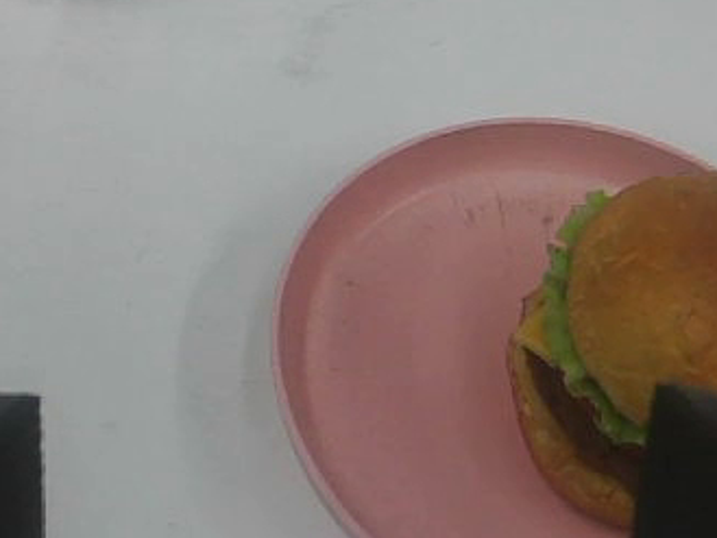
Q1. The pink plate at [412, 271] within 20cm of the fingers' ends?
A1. no

